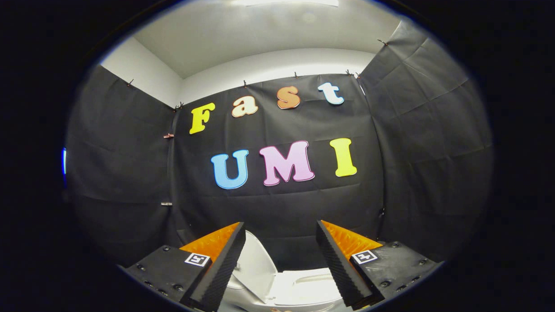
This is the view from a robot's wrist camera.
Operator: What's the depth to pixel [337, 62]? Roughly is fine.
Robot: I'd say 146 centimeters.
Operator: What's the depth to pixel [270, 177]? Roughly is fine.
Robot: I'd say 95 centimeters.
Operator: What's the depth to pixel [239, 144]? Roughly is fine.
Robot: I'd say 106 centimeters.
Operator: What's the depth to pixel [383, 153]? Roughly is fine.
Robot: I'd say 90 centimeters.
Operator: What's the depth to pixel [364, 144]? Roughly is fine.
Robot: I'd say 96 centimeters.
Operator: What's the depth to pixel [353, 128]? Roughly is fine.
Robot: I'd say 100 centimeters.
